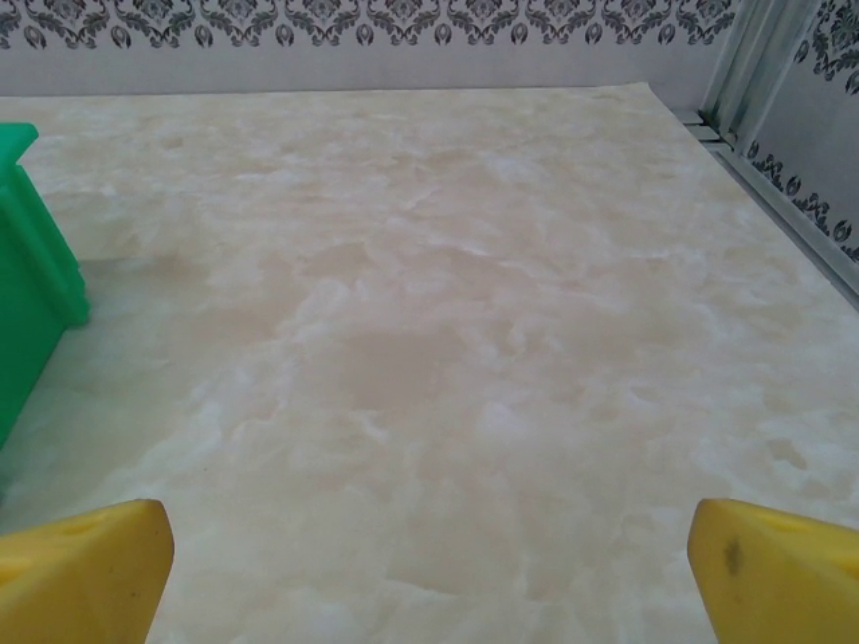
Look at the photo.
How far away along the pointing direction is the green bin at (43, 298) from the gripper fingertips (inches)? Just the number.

5.2

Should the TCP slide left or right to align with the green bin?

left

